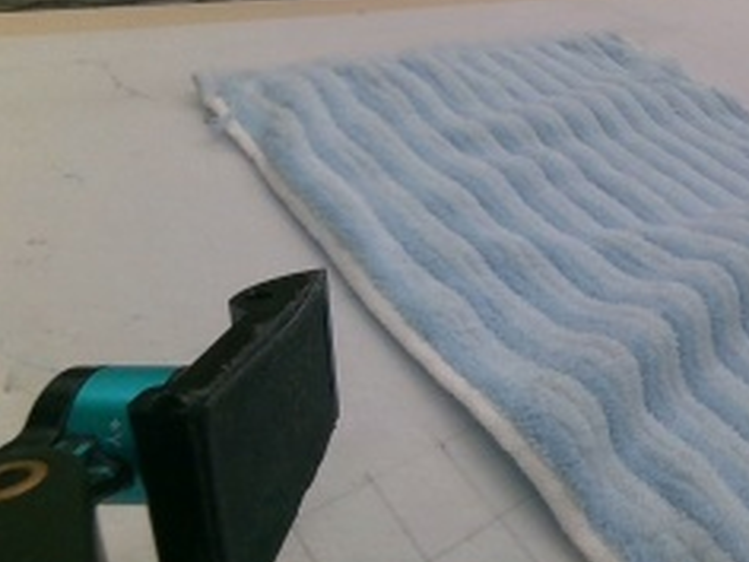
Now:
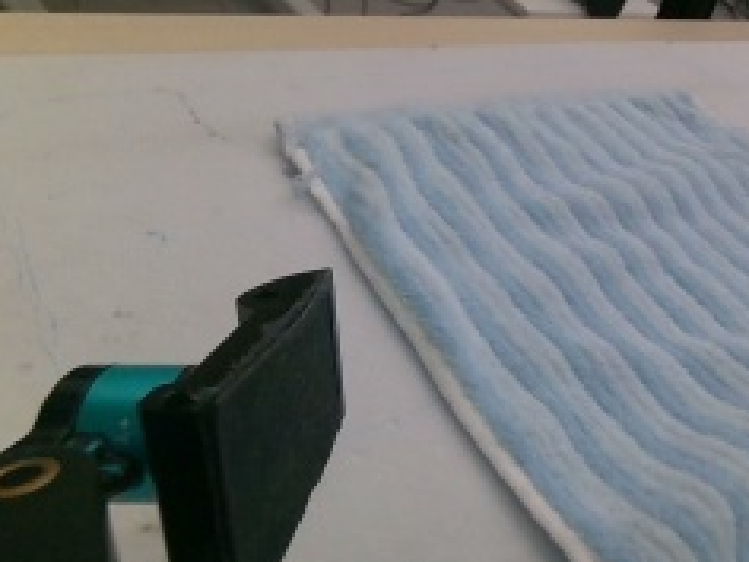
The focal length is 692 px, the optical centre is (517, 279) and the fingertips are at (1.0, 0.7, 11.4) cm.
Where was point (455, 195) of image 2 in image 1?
[373, 127]
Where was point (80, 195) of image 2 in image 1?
out of view
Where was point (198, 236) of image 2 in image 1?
[115, 176]
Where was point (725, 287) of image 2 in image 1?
[648, 188]
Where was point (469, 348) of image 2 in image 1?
[379, 247]
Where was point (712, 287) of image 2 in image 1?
[634, 188]
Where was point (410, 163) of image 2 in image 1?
[329, 103]
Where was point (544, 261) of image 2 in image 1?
[461, 175]
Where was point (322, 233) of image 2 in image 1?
[240, 167]
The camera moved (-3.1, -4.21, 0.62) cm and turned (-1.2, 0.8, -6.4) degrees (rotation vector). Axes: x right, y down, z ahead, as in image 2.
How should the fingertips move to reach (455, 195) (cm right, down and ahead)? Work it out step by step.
Match in image 1: (373, 127)
Lens distortion: small
With the camera's turn undone = (373, 127) rotated by (1.2, -0.8, 6.4) degrees = (381, 96)
Shift in y = 96 − 195 = -99 px
Pixels from centre = 96 − 279 = -183 px
Depth = (focal length × move down − pixels from centre × move ahead) / shift = (692 × (-4.21) − (-183) × 0.62) / (-99) = (-2913.32 − (-113.46)) / (-99) = -2799.86 / (-99) = 28.3 cm
Right of the camera = (x − centre x) × depth / focal length = (455 − 517) × 28.3 / 692 = -2.5 cm
Down from the camera = (y − centre y) × depth / focal length = (195 − 279) × 28.3 / 692 = -3.4 cm
From the fingertips = (right, down, depth) − fingertips = (-2.5, -3.4, 28.3) − (1.0, 0.7, 11.4) = (-3.5, -4.1, 16.9) cm
Is that point where the fingertips would close? no
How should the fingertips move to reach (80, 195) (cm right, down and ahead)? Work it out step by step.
Match in image 1: out of view, so can't triangulate
Depth ≈ 22.0 cm
Right of the camera = (x − centre x) × depth / focal length = (80 − 517) × 22.0 / 692 = -13.9 cm
Down from the camera = (y − centre y) × depth / focal length = (195 − 279) × 22.0 / 692 = -2.7 cm
From the fingertips = (right, down, depth) − fingertips = (-13.9, -2.7, 22.0) − (1.0, 0.7, 11.4) = (-14.9, -3.4, 10.6) cm
Is that point where the fingertips would close? no
